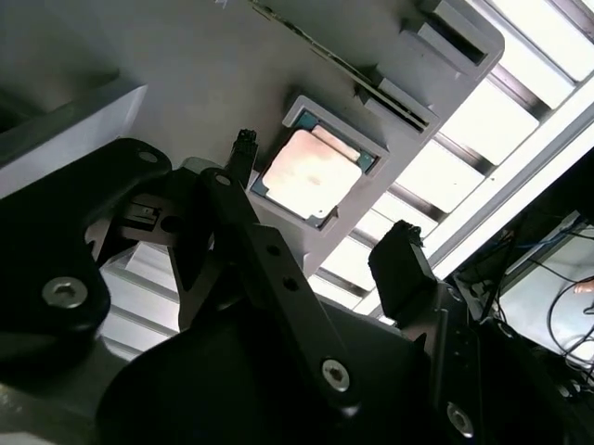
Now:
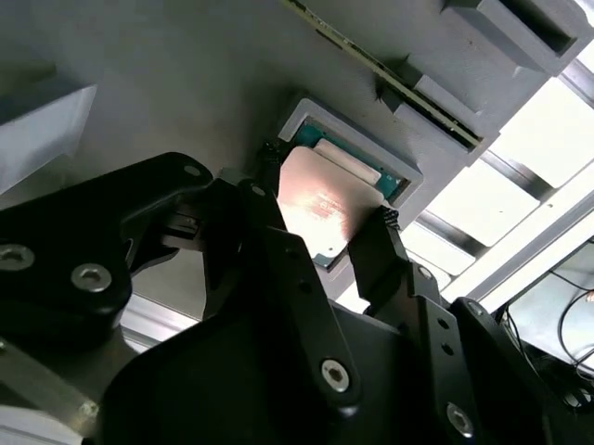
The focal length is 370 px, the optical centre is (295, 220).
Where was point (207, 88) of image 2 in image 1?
[229, 88]
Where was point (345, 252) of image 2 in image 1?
[333, 214]
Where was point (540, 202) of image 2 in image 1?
[485, 177]
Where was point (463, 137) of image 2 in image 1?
[415, 123]
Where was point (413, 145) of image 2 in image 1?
[381, 130]
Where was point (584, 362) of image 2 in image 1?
[572, 353]
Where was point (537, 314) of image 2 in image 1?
[527, 306]
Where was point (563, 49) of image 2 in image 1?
[479, 61]
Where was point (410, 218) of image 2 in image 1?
[383, 189]
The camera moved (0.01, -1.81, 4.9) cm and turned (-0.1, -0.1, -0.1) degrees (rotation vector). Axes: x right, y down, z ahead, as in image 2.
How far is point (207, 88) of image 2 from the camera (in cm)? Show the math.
In image 1: (229, 88)
Lens distortion: small
Without the rotation = (229, 88) rotated by (0.1, 0.1, 0.1) degrees = (230, 87)
Parallax in x = 230 − 207 = 23 px
Pixels from centre = 230 − 295 = -65 px
Depth = (focal length × move right − pixels from centre × move ahead) ÷ parallax = (370 × 0.01 − (-65) × 4.9) ÷ 23 = (3.7 − (-318.5)) ÷ 23 = 322.2 ÷ 23 = 14.0 cm
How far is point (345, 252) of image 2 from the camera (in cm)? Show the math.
In image 1: (333, 214)
Lens distortion: small
Without the rotation = (333, 214) rotated by (0.1, 0.1, 0.1) degrees = (334, 213)
Parallax in y = 213 − 252 = -39 px
Pixels from centre = 213 − 220 = -7 px
Depth = (focal length × move down − pixels from centre × move ahead) ÷ parallax = (370 × (-1.81) − (-7) × 4.9) ÷ (-39) = (-669.7 − (-34.3)) ÷ (-39) = -635.4 ÷ (-39) = 16.3 cm
